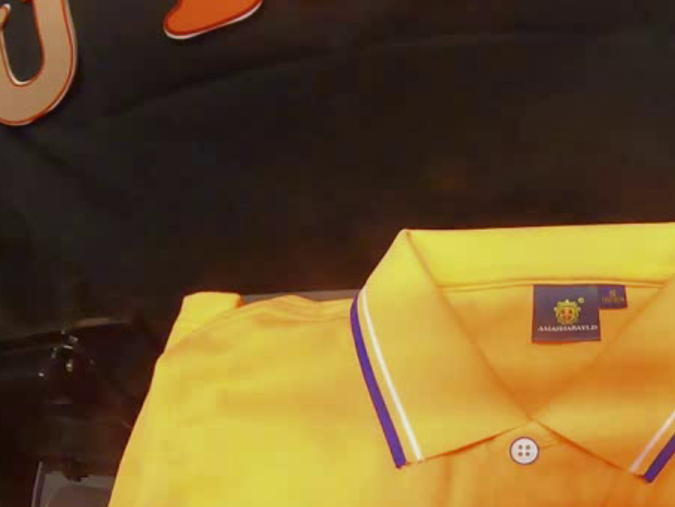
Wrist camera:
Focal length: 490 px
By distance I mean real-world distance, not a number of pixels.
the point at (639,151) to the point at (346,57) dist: 32.4 cm
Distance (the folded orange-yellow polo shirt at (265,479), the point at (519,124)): 43.7 cm
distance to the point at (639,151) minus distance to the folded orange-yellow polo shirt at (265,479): 27.1 cm
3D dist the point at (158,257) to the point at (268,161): 25.7 cm
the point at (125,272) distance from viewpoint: 73.1 cm
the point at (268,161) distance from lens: 55.3 cm
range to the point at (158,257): 69.4 cm
